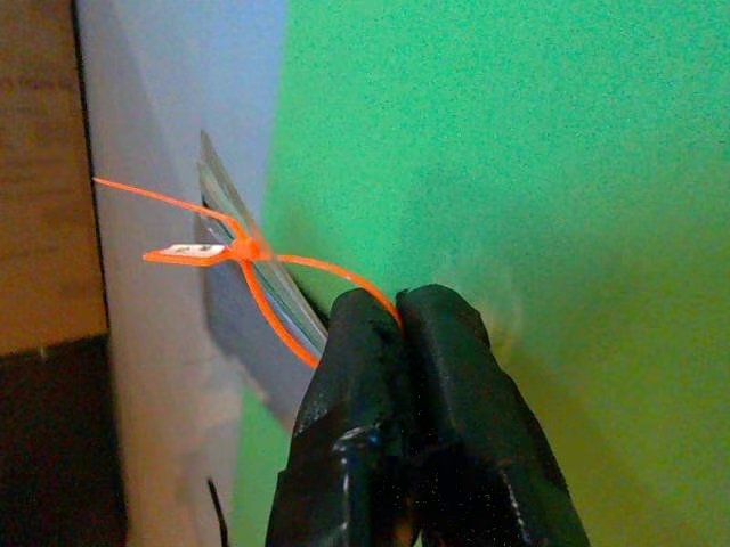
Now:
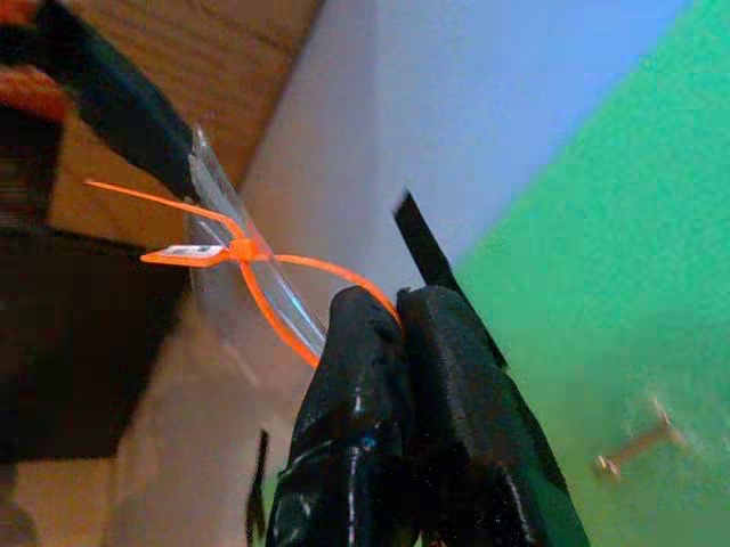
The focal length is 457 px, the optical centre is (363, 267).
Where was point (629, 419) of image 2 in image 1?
hidden
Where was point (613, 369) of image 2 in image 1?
[387, 279]
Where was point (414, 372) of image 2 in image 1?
on the gripper
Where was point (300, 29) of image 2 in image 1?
[64, 67]
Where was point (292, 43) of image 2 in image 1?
[64, 86]
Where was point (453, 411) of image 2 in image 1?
on the gripper
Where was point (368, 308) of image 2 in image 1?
on the gripper
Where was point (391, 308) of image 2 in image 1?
on the gripper
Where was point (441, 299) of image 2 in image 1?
on the gripper
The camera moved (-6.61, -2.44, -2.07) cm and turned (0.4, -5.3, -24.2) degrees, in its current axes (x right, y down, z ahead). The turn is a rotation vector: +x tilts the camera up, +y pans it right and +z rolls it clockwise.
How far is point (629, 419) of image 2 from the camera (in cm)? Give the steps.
In image 1: hidden, so can't triangulate
Depth by eye: about 14.2 cm
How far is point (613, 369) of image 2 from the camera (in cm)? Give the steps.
In image 1: (387, 279)
Lens distortion: small
Corrected for the turn = (387, 279) rotated by (-0.4, 5.3, 24.2) degrees = (421, 300)
Parallax in x = 421 - 613 = -192 px
Pixels from centre = 421 - 363 = 58 px
Depth = (focal length * move right - pixels from centre * move ahead) / parallax = (457 * (-6.61) - 58 * (-2.07)) / (-192) = (-3020.77 - (-120.06)) / (-192) = -2900.71 / (-192) = 15.1 cm
